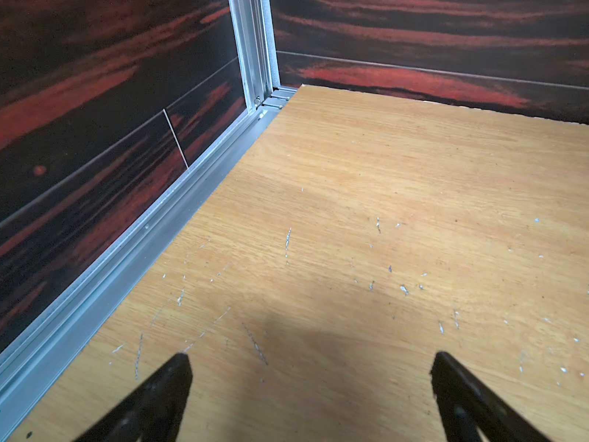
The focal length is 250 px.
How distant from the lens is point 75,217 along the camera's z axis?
25.0 centimetres

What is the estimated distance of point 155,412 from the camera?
7.6 centimetres

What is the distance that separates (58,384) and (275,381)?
0.139 metres

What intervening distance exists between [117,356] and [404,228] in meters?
0.237

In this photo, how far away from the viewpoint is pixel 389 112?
348mm

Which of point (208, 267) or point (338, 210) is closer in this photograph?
point (208, 267)

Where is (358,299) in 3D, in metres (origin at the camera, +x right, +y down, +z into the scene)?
(0.049, 0.055, 0.182)

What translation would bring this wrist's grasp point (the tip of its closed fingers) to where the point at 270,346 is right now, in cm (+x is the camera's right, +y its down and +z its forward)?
(-2.0, 2.8, 7.3)

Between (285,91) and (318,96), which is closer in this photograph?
(318,96)

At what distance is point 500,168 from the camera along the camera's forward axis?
0.866 feet

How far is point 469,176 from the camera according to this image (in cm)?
25.9

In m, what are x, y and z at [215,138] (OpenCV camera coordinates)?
(-0.120, -0.118, 0.386)

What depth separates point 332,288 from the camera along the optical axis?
19.0 cm

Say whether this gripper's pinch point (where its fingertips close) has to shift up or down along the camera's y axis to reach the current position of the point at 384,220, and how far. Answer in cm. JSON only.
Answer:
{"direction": "up", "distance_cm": 5.2}

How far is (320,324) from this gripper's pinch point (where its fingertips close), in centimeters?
8.2

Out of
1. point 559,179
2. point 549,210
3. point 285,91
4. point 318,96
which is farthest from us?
point 285,91

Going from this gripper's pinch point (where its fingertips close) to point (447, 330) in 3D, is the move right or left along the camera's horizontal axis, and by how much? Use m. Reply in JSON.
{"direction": "right", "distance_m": 0.101}

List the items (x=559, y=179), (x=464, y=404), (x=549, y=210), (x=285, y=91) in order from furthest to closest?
(x=285, y=91), (x=559, y=179), (x=549, y=210), (x=464, y=404)

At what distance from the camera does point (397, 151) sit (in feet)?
0.958

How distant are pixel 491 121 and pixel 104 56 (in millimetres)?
450

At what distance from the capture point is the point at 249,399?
14.9 centimetres

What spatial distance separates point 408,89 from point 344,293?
336 mm

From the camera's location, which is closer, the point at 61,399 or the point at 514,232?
the point at 61,399

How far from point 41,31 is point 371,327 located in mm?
320

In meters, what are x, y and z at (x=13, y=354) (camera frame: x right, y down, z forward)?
(-0.215, 0.095, 0.199)

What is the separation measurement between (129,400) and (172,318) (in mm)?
123

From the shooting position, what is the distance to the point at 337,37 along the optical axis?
367mm
